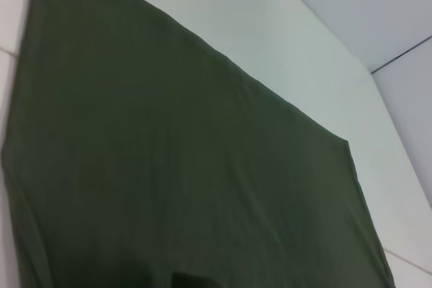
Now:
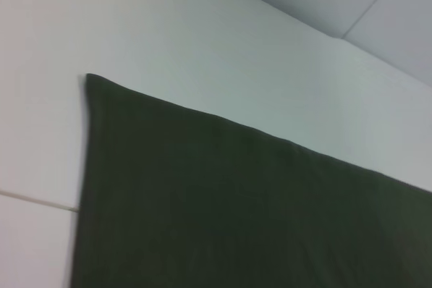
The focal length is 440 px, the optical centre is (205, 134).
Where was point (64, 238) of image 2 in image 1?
[1, 78]
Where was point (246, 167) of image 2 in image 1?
[186, 68]
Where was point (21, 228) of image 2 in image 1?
out of view
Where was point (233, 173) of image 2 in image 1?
[173, 70]
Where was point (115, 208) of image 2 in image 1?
[56, 66]
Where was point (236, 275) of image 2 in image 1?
[166, 157]
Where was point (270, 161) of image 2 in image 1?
[207, 70]
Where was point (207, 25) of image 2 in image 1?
out of view
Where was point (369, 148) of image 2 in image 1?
[292, 86]
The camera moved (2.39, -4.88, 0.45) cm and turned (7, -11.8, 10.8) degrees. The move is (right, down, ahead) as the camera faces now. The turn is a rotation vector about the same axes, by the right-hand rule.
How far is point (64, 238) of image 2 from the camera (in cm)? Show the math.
Same point in image 1: (1, 78)
Lens distortion: small
Corrected for the turn = (1, 78) rotated by (-7, 11.8, -10.8) degrees = (102, 162)
Disparity in y = 162 - 238 = -76 px
Pixels from centre = 162 - 134 = 28 px
Depth = (focal length * move down - pixels from centre * move ahead) / disparity = (440 * (-4.88) - 28 * 0.45) / (-76) = (-2147.2 - 12.6) / (-76) = -2159.8 / (-76) = 28.4 cm
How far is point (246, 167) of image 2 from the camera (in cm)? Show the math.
Same point in image 1: (186, 68)
Lens distortion: small
Corrected for the turn = (186, 68) rotated by (-7, 11.8, -10.8) degrees = (270, 118)
Disparity in y = 118 - 167 = -49 px
Pixels from centre = 118 - 134 = -16 px
Depth = (focal length * move down - pixels from centre * move ahead) / disparity = (440 * (-4.88) - (-16) * 0.45) / (-49) = (-2147.2 - (-7.2)) / (-49) = -2140 / (-49) = 43.7 cm
